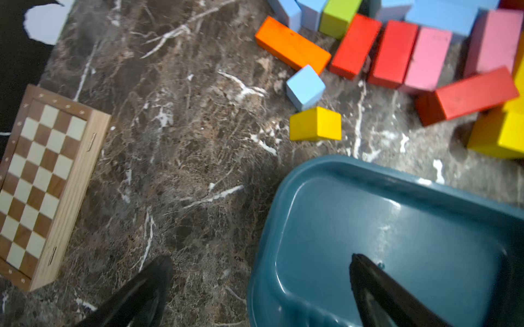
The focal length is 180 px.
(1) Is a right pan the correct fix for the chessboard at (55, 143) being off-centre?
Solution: No.
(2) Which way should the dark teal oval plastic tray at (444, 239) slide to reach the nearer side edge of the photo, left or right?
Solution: Right.
